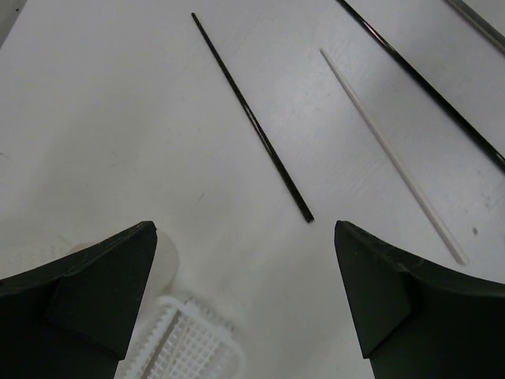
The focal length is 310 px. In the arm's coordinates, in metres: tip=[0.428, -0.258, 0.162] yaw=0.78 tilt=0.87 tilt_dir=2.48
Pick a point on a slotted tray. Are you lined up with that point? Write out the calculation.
Slotted tray: pixel (189, 347)
Spot straight below the gripper: (272, 206)
Error right in the image ~ -0.086 m
Error up in the image ~ -0.144 m
Image right, in the arm's axes = (cos(yaw), sin(yaw)) = (cos(0.78), sin(0.78)) = (0.711, 0.703)
Image up, in the arm's axes = (-sin(yaw), cos(yaw)) = (-0.703, 0.711)
Move = error right * image right + error up * image up = -0.086 * (0.711, 0.703) + (-0.144) * (-0.703, 0.711) = (0.040, -0.163) m
Target = tip + move = (0.428, -0.258) + (0.040, -0.163) = (0.468, -0.421) m
Distance to move = sqrt(0.040**2 + (-0.163)**2) = 0.168 m
Lined up (within 0.02 m)? 0.168 >= 0.02, so no
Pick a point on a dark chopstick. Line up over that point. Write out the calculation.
Dark chopstick: pixel (254, 122)
Spot straight below the gripper: (272, 206)
Error right in the image ~ -0.016 m
Error up in the image ~ 0.079 m
Image right, in the arm's axes = (cos(yaw), sin(yaw)) = (cos(0.78), sin(0.78)) = (0.711, 0.703)
Image up, in the arm's axes = (-sin(yaw), cos(yaw)) = (-0.703, 0.711)
Move = error right * image right + error up * image up = -0.016 * (0.711, 0.703) + 0.079 * (-0.703, 0.711) = (-0.067, 0.045) m
Target = tip + move = (0.428, -0.258) + (-0.067, 0.045) = (0.361, -0.213) m
Distance to move = sqrt((-0.067)**2 + 0.045**2) = 0.081 m
Lined up to begin with (within 0.02 m)? 0.081 >= 0.02, so no
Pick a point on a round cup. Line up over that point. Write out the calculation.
Round cup: pixel (163, 260)
Spot straight below the gripper: (272, 206)
Error right in the image ~ -0.098 m
Error up in the image ~ -0.048 m
Image right, in the arm's axes = (cos(yaw), sin(yaw)) = (cos(0.78), sin(0.78)) = (0.711, 0.703)
Image up, in the arm's axes = (-sin(yaw), cos(yaw)) = (-0.703, 0.711)
Move = error right * image right + error up * image up = -0.098 * (0.711, 0.703) + (-0.048) * (-0.703, 0.711) = (-0.036, -0.103) m
Target = tip + move = (0.428, -0.258) + (-0.036, -0.103) = (0.392, -0.361) m
Distance to move = sqrt((-0.036)**2 + (-0.103)**2) = 0.109 m
Lined up to begin with (within 0.02 m)? 0.109 >= 0.02, so no
